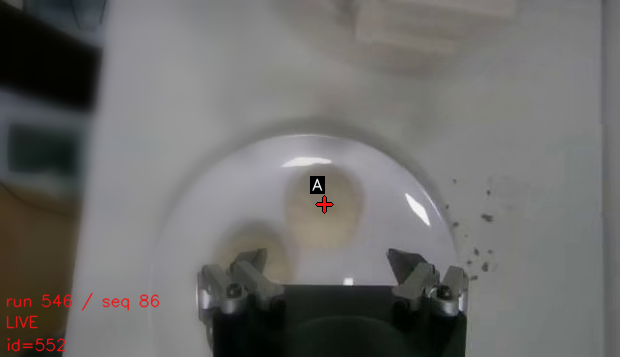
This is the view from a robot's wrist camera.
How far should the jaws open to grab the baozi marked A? 3.3 in
